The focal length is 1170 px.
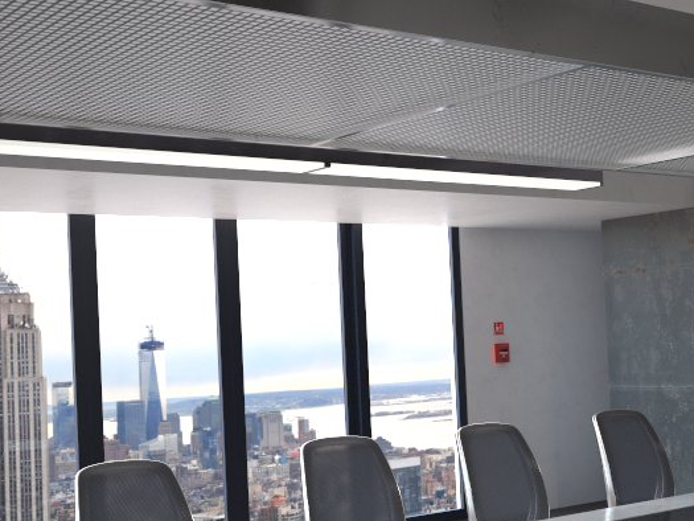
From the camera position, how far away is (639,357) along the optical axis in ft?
31.6

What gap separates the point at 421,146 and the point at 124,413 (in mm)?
4512

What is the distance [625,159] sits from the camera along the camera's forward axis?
198 inches

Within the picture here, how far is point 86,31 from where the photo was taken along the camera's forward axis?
8.91 ft

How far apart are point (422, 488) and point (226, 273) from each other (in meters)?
2.53

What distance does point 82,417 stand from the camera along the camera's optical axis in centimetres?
809

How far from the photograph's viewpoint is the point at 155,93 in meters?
3.38

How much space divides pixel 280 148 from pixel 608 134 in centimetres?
180

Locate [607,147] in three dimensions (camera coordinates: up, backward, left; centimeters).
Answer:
(45, -468, -104)

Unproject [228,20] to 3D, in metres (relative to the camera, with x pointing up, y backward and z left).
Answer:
(0.54, -2.68, 0.27)

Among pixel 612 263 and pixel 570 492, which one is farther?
pixel 570 492

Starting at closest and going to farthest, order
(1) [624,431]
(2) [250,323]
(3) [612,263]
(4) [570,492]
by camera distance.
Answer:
(1) [624,431] < (2) [250,323] < (3) [612,263] < (4) [570,492]

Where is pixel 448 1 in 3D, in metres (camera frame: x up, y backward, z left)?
(0.62, -2.86, -0.25)

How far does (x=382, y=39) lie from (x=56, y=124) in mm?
1266

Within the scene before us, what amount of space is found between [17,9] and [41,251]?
5.70 metres

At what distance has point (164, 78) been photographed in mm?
3209

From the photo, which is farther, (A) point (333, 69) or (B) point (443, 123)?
(B) point (443, 123)

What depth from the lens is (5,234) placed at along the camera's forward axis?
25.9ft

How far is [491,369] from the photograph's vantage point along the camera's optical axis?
10.3m

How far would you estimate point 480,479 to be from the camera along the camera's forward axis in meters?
5.40

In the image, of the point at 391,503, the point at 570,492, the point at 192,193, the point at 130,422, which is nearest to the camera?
the point at 391,503

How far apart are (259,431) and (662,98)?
5736mm

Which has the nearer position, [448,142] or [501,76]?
[501,76]
